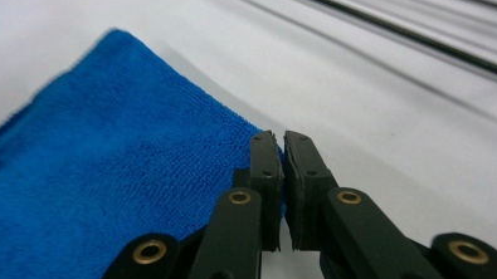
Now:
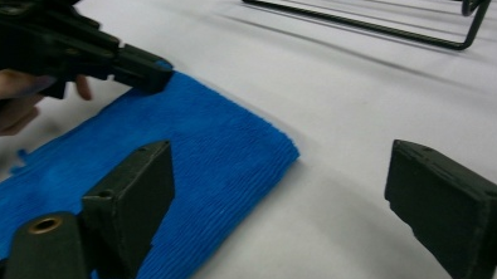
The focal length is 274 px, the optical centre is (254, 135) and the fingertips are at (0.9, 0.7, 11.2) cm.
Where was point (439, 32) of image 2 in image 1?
[491, 52]
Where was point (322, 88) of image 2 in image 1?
[340, 106]
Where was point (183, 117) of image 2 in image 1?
[157, 122]
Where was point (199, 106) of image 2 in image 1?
[178, 109]
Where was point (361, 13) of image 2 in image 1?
[393, 11]
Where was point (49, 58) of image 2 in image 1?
out of view
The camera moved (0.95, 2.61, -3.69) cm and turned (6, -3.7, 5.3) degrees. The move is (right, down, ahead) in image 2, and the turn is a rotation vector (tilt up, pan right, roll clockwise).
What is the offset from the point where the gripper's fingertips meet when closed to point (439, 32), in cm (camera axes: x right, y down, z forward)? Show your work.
In image 1: (491, 52)
Lens distortion: small
Without the rotation = (491, 52) rotated by (-6, 3.7, -5.3) degrees = (508, 56)
Parallax in x = 508 - 439 = 69 px
Pixels from centre = 508 - 254 = 254 px
Depth = (focal length * move right - pixels from centre * move ahead) / parallax = (274 * 0.95 - 254 * (-3.69)) / 69 = (260.3 - (-937.26)) / 69 = 1197.56 / 69 = 17.4 cm
Right of the camera: about 11.9 cm
Down from the camera: about -6.6 cm
Offset = (right, down, depth) - fingertips = (11.9, -6.6, 17.4) - (0.9, 0.7, 11.2) = (11.0, -7.3, 6.2) cm
Between the fingers? no
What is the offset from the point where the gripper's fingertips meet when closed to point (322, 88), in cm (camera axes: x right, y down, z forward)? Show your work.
In image 1: (340, 106)
Lens distortion: small
Without the rotation = (340, 106) rotated by (-6, 3.7, -5.3) degrees = (357, 126)
Parallax in y = 126 - 88 = 38 px
Pixels from centre = 126 - 135 = -9 px
Depth = (focal length * move down - pixels from centre * move ahead) / parallax = (274 * 2.61 - (-9) * (-3.69)) / 38 = (715.14 - 33.21) / 38 = 681.93 / 38 = 17.9 cm
Right of the camera = (x - centre x) * depth / focal length = (322 - 254) * 17.9 / 274 = 4.4 cm
Down from the camera = (y - centre y) * depth / focal length = (88 - 135) * 17.9 / 274 = -3.1 cm
Offset = (right, down, depth) - fingertips = (4.4, -3.1, 17.9) - (0.9, 0.7, 11.2) = (3.5, -3.8, 6.7) cm
Between the fingers? no
